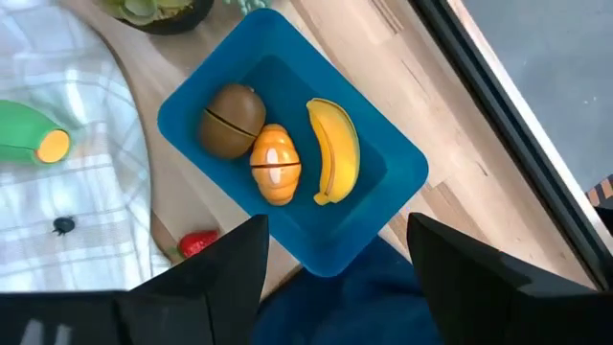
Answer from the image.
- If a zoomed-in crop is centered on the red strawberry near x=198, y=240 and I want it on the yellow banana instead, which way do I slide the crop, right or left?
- right
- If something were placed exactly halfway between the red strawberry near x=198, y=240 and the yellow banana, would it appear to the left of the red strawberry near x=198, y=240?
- no
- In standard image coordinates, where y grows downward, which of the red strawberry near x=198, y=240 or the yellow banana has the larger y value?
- the red strawberry
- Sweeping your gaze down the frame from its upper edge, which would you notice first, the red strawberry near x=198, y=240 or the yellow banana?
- the yellow banana
